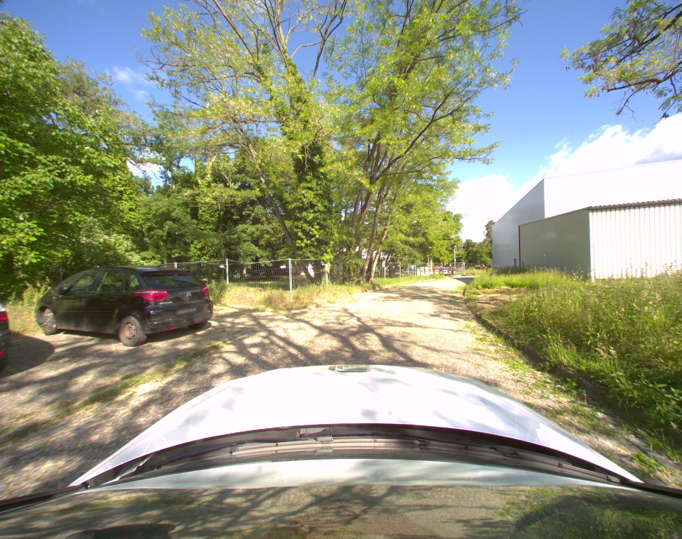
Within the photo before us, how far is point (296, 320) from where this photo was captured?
7.74m

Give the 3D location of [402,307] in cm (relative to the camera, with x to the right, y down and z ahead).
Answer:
(218, 148, 986)

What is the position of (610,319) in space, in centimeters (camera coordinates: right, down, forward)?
(386, 74, 372)

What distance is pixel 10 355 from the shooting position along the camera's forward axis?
362 centimetres

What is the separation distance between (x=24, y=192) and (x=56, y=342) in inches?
255

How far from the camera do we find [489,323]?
6.78 meters

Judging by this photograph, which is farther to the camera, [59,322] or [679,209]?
[679,209]

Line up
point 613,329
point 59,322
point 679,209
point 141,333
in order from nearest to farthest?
point 613,329, point 141,333, point 59,322, point 679,209

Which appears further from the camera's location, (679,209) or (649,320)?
(679,209)

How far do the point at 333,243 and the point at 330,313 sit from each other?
568cm

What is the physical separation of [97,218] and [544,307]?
53.3 ft

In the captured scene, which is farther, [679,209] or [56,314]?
[679,209]

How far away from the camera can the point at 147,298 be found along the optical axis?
5.26 metres

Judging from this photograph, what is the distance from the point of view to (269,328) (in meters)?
6.90

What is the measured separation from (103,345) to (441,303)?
1070 cm

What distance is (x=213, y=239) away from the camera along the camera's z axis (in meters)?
28.5

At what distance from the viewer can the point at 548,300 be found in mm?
5516

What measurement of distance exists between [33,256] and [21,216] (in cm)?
140

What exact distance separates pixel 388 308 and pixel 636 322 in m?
6.48

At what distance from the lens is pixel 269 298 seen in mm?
10880

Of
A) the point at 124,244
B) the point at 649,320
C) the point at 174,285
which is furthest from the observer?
the point at 124,244

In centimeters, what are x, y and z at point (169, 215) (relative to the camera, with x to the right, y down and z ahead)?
(-1769, -514, 2558)

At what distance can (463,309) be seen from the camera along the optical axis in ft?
31.3
